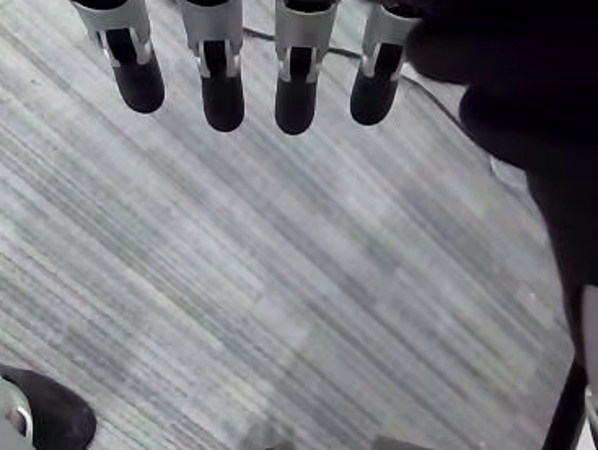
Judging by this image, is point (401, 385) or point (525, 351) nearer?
point (401, 385)

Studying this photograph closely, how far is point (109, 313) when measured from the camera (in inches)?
23.31

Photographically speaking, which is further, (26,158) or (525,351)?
(525,351)

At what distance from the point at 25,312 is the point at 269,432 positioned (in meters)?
0.325

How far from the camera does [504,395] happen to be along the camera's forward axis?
2.694ft

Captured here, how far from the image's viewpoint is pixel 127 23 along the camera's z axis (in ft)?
0.428

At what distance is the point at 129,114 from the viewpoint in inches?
24.93

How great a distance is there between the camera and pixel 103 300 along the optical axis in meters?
0.592

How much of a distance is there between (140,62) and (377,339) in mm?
649

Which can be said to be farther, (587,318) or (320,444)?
(320,444)

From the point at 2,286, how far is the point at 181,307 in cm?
19.3

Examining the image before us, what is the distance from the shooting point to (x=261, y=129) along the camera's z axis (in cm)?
70.9

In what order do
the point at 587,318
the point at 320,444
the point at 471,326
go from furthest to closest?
1. the point at 471,326
2. the point at 320,444
3. the point at 587,318

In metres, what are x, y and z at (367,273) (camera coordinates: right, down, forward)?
(0.103, 0.072, 0.747)

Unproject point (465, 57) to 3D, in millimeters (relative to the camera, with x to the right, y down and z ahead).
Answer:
(19, -19, 54)

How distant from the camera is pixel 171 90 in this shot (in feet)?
2.170

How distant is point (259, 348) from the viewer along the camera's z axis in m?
0.661

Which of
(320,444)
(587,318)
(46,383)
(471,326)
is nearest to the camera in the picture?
(587,318)

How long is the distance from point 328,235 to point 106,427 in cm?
36.5

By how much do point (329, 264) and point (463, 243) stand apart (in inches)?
10.36

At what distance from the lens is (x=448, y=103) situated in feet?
2.849

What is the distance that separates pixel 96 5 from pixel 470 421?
82.1cm

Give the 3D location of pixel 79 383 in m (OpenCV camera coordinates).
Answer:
(-0.243, 0.174, 0.570)
